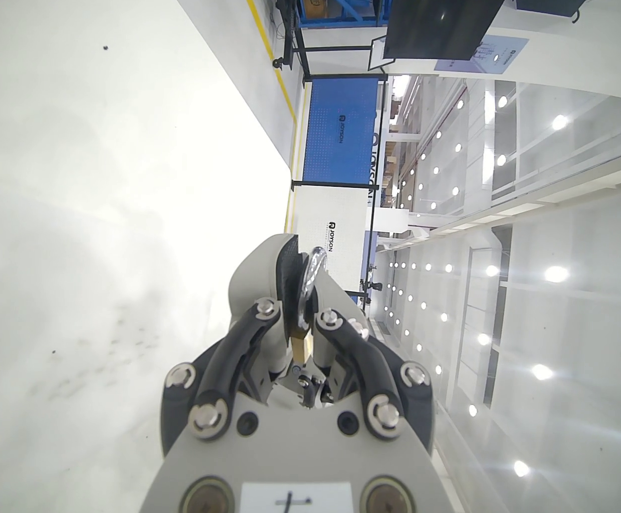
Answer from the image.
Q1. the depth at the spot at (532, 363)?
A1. About 3657 millimetres

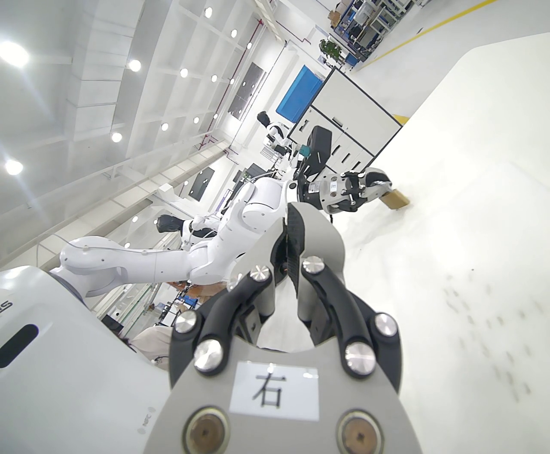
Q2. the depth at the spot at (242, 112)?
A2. About 6176 millimetres

